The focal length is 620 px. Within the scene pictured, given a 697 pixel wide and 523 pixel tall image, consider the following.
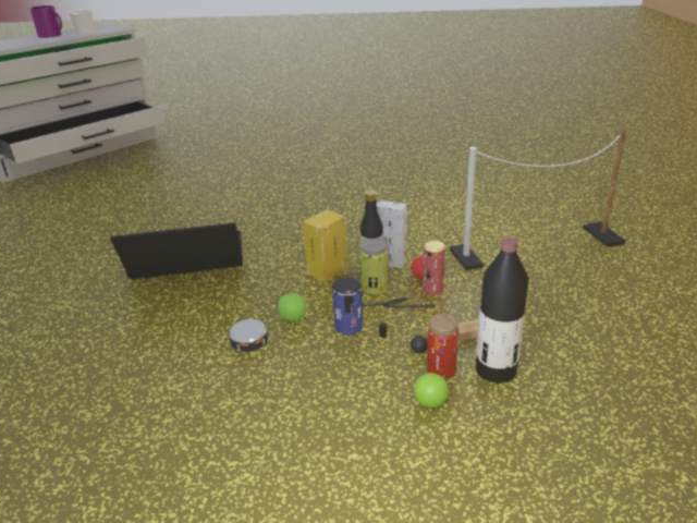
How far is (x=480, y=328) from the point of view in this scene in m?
1.242

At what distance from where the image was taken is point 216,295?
5.260ft

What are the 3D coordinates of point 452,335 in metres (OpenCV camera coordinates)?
(0.208, 0.147, 1.234)

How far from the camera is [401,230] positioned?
5.330 feet

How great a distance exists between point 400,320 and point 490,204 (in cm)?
71.2

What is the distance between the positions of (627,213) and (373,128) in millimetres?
1189

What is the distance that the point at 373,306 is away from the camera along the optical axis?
1.531 meters

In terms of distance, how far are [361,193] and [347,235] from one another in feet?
1.012

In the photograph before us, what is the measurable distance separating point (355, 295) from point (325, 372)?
0.594 feet

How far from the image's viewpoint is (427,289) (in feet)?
5.095

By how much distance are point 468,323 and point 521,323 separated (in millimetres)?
218

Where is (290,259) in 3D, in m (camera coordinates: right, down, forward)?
(-0.162, -0.005, 1.747)

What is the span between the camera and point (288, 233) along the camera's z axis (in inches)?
74.16

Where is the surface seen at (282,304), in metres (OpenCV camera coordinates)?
(-0.154, 0.101, 1.462)

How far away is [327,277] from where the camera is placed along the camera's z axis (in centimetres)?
164.1

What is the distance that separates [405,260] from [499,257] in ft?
1.826

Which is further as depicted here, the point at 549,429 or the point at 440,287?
the point at 440,287

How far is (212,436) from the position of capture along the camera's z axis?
1.184 m

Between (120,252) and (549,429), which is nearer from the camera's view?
(549,429)

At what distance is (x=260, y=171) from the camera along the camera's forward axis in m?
2.321
